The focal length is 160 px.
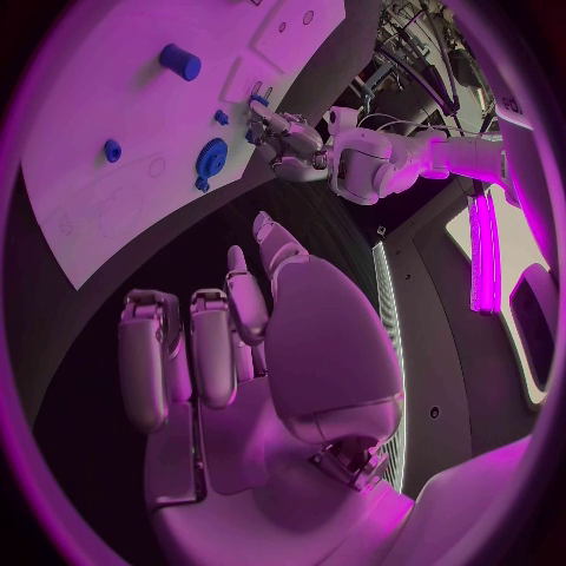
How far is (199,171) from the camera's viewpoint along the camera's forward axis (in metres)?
0.208

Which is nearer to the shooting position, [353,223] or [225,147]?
[225,147]

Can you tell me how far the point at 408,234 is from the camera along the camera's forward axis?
7.013ft

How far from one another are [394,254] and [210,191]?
2.810m

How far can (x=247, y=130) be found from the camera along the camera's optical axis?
0.800 ft

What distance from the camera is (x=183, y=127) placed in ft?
0.437

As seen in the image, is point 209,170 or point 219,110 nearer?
point 219,110

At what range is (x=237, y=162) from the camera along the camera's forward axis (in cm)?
30.5

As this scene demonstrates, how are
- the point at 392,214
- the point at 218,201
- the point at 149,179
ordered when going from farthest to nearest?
the point at 392,214 → the point at 218,201 → the point at 149,179

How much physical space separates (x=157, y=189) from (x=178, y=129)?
7.3 cm

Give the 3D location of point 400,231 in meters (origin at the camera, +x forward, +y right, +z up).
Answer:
(2.358, 2.234, 0.751)

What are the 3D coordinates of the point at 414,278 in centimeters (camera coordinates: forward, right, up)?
(160.6, 175.2, 3.9)

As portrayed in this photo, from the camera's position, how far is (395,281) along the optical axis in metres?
1.884

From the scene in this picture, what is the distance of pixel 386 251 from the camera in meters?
2.421

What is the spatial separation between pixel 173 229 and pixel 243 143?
0.199 meters

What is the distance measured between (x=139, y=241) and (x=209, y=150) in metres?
0.160

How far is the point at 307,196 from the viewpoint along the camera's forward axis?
158.6 centimetres

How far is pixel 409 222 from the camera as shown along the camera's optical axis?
7.408 ft

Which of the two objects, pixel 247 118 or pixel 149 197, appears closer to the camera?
pixel 149 197

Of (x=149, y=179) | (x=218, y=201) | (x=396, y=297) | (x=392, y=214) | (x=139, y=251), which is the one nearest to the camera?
(x=149, y=179)

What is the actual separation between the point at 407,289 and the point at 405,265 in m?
0.408

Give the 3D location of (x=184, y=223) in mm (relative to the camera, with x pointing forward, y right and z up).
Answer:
(299, -204, 103)

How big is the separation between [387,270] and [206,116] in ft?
8.770
